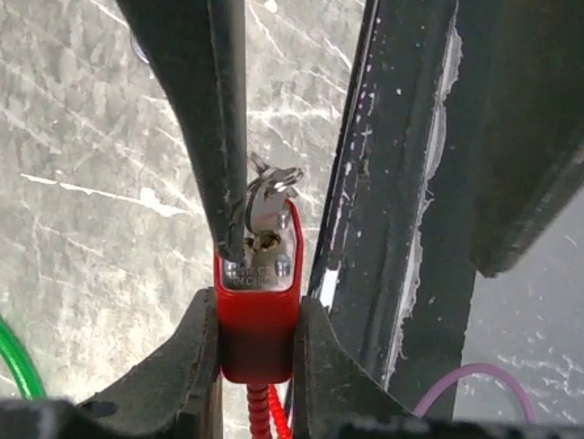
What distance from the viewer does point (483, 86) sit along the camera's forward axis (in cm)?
46.0

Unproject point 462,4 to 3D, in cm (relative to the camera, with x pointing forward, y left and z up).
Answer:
(46.6, -13.9, 17.5)

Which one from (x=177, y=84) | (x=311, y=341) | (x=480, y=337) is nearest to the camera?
(x=177, y=84)

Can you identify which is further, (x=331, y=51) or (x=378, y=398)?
(x=331, y=51)

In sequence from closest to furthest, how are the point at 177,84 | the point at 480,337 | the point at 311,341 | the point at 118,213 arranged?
the point at 177,84, the point at 311,341, the point at 118,213, the point at 480,337

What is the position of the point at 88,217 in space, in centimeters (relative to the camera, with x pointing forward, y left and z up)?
(40.4, 14.5, 0.1)

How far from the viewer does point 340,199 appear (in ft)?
1.43

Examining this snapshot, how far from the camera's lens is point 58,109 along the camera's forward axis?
1.346 ft

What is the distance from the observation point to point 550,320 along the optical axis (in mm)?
447

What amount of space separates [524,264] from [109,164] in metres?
0.33

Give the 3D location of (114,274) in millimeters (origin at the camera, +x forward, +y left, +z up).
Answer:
(403, 126, -39)

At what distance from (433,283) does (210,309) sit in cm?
33.7

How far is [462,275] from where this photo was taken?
17.27 inches

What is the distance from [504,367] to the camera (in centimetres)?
43.6

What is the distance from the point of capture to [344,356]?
0.10 metres

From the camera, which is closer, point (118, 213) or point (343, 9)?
point (118, 213)

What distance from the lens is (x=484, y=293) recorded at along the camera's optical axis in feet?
1.45

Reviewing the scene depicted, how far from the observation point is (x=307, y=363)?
0.316 feet

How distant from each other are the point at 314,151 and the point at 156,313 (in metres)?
0.17

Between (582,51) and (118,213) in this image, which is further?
(118,213)

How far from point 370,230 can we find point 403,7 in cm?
18.4

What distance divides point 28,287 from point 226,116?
360 millimetres
